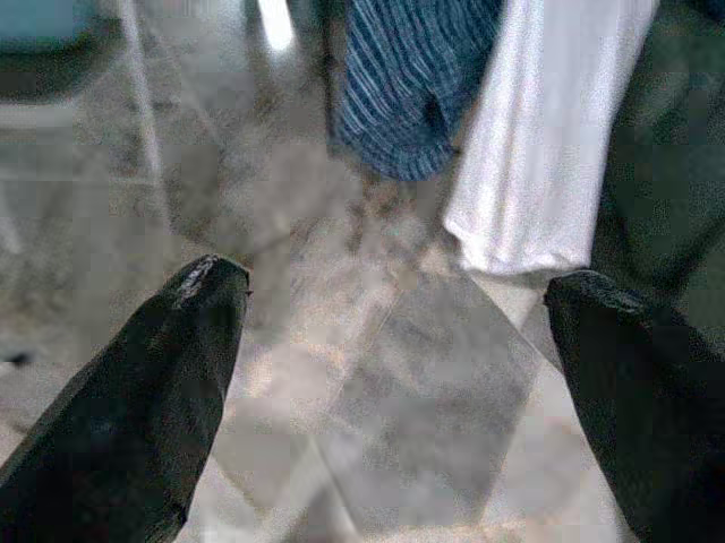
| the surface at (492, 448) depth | 0.779 metres. |
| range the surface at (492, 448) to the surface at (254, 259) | 0.619 metres. |
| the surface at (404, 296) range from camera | 0.952 metres. |
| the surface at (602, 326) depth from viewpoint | 0.080 metres. |
